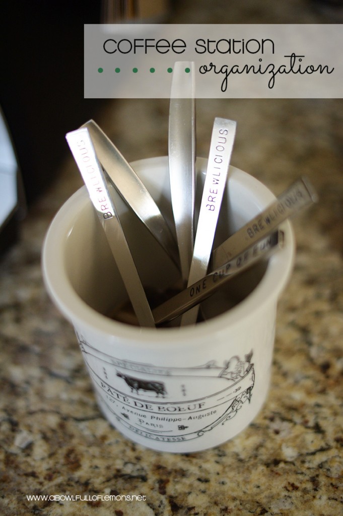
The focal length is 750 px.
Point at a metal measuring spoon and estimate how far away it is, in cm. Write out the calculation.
Position in the image: (182, 160)
Edges: (182, 61), (185, 284)
Apparent span = √((185 − 182)² + (284 − 61)²) = 223 px
True span ≈ 9.5 cm
Distance = focal length × true span / apparent span = 750 × 9.5 / 223 = 32.0 cm
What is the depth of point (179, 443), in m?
0.33
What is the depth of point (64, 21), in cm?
39.7
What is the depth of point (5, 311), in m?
0.40
